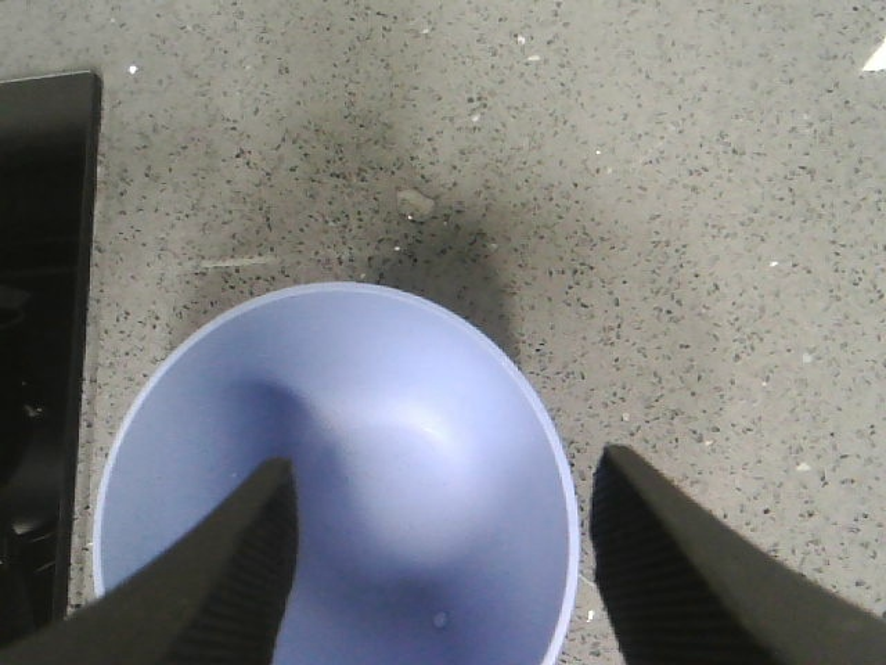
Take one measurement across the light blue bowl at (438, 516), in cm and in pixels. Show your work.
True size ≈ 14.8 cm
Edges: (104, 473), (569, 473)
Size in the image = 569 - 104 = 465 px
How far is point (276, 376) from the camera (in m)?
0.259
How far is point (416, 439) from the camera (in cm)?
26.6
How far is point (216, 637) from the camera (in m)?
0.077
